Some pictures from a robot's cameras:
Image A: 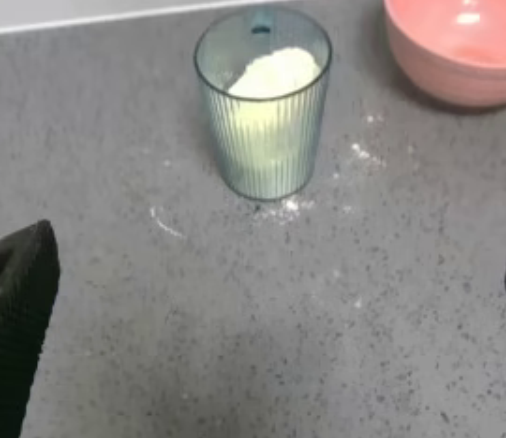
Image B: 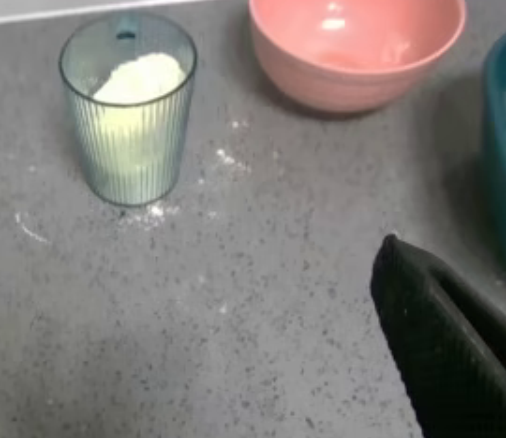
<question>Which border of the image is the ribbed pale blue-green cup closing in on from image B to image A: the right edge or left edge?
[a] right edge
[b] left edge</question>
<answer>a</answer>
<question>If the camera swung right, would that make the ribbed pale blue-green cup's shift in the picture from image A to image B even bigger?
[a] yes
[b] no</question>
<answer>a</answer>
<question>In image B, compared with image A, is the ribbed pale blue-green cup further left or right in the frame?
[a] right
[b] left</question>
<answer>b</answer>
